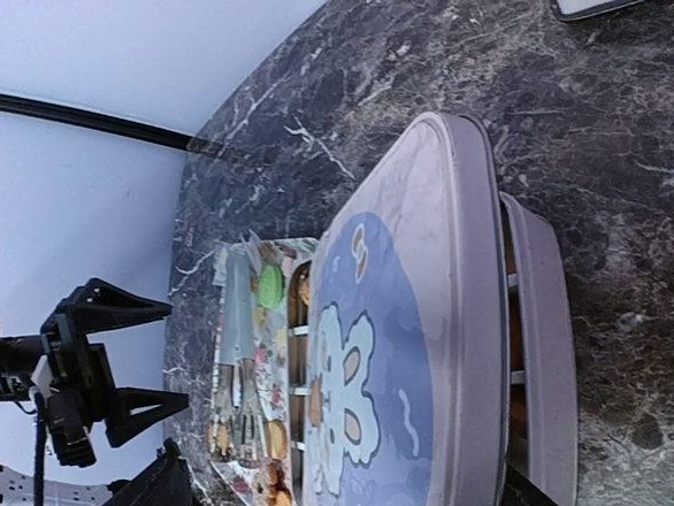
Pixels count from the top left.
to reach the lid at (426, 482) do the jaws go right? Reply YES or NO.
YES
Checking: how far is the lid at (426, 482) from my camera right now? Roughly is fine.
Depth: 9 centimeters.
